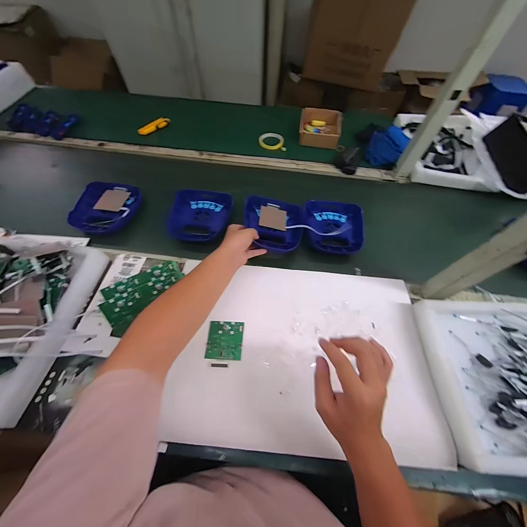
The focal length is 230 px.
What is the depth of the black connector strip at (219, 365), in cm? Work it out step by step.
Endpoints: (210, 365), (228, 365)
True span: about 3.5 cm
Apparent span = 228 - 210 = 18 px
Distance = focal length * true span / apparent span = 230 * 3.5 / 18 = 44.7 cm
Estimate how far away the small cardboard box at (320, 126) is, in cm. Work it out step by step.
Endpoints: (299, 127), (341, 127)
True span: about 16.0 cm
Apparent span = 341 - 299 = 42 px
Distance = focal length * true span / apparent span = 230 * 16.0 / 42 = 87.6 cm
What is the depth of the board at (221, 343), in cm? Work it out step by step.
Endpoints: (224, 321), (224, 360)
True span: about 8.4 cm
Apparent span = 360 - 321 = 39 px
Distance = focal length * true span / apparent span = 230 * 8.4 / 39 = 49.5 cm
